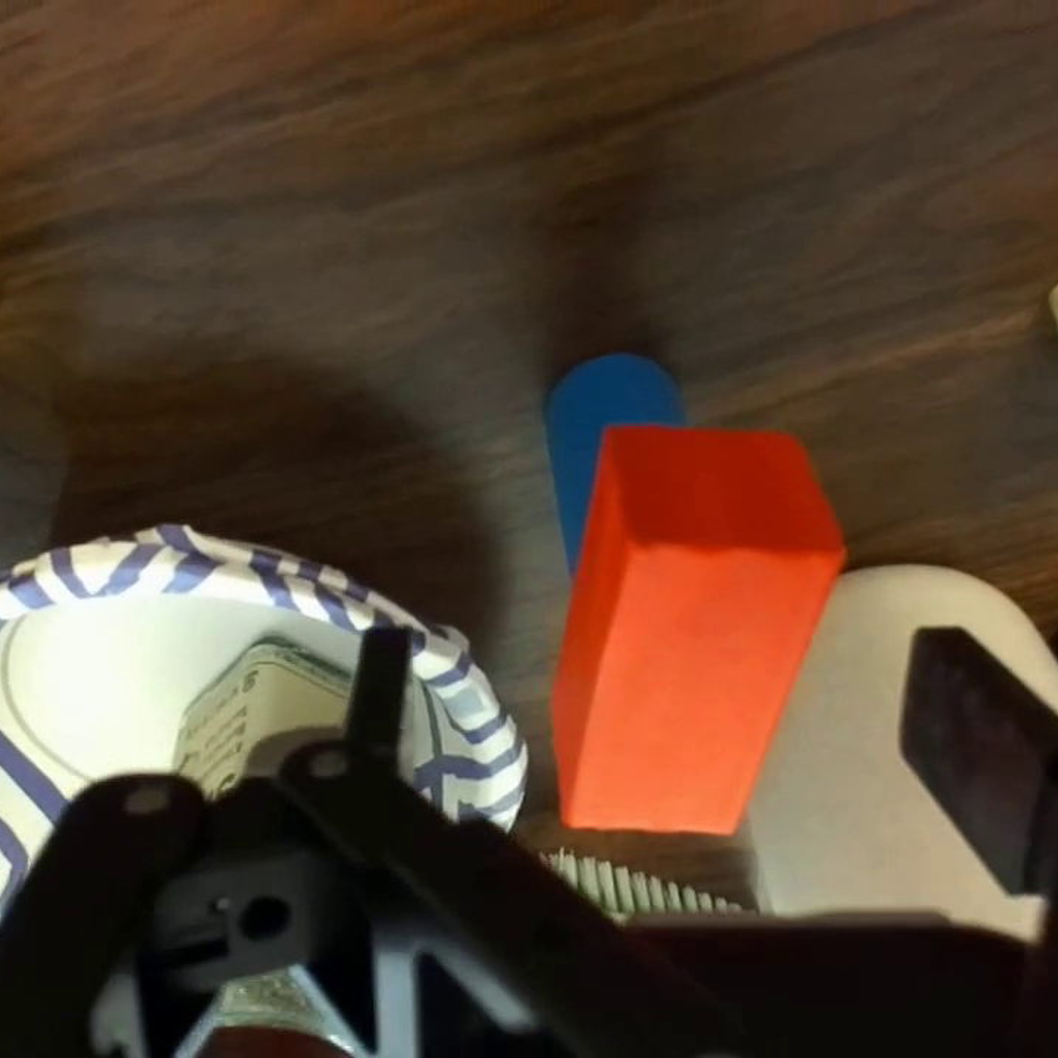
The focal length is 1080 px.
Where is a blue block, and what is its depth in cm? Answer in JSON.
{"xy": [613, 391], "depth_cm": 21.0}
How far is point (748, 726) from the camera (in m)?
0.154
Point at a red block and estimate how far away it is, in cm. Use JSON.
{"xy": [711, 560], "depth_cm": 13.5}
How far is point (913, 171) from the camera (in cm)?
19.7
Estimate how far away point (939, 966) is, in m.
0.091
